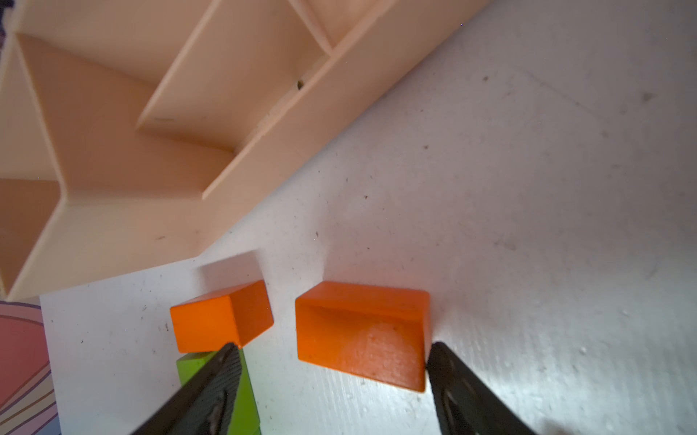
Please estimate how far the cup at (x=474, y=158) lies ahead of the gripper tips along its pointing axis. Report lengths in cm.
no cup in this image
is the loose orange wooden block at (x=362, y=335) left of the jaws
nope
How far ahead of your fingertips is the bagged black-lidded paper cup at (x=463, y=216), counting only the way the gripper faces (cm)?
not in the image
